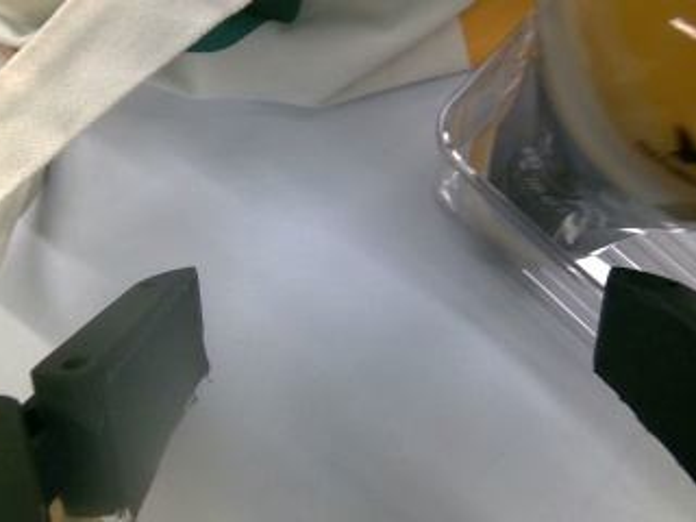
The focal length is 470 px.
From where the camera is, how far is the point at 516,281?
0.183 m

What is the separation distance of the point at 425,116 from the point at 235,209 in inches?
3.40

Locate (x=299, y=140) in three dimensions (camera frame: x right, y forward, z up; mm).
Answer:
(-20, 196, 50)

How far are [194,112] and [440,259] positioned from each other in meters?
0.121

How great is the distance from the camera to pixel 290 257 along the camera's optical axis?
194 mm

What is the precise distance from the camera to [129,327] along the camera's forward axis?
0.073m

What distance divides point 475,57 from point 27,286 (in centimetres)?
21.1

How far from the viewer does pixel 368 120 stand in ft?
0.631

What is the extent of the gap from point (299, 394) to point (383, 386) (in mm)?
35

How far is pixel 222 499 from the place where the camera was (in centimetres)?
19.5

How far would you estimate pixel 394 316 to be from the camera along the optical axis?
7.41 inches

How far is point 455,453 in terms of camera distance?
0.183 m

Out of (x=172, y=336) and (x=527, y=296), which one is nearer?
(x=172, y=336)

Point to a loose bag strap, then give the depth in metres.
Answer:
[27,164], 0.137 metres

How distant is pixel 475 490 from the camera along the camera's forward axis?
0.181 meters

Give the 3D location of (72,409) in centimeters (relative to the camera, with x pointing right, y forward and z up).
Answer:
(-3.6, 6.3, -2.0)

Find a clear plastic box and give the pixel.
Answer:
[503, 185]

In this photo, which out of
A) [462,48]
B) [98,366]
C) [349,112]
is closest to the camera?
[98,366]

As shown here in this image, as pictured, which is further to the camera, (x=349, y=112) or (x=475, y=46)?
(x=349, y=112)
